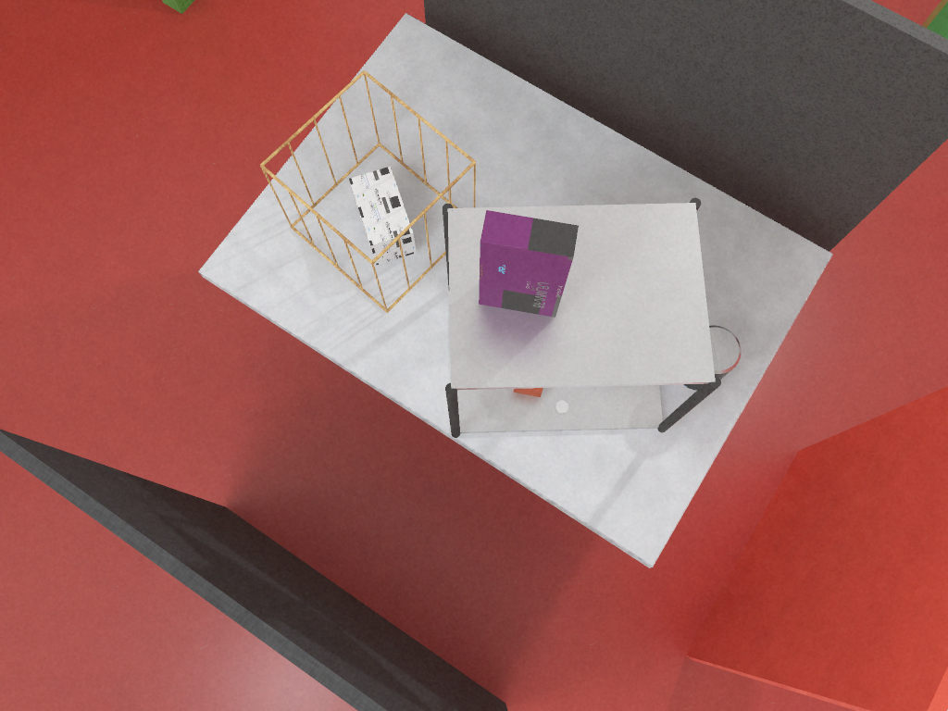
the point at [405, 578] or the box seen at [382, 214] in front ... box seen at [382, 214]
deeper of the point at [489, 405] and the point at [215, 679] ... point at [215, 679]
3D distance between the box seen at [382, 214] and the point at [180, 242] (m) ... 1.31
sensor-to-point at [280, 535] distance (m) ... 2.15
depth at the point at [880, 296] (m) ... 2.34
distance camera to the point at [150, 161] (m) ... 2.45
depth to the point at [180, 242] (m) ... 2.38
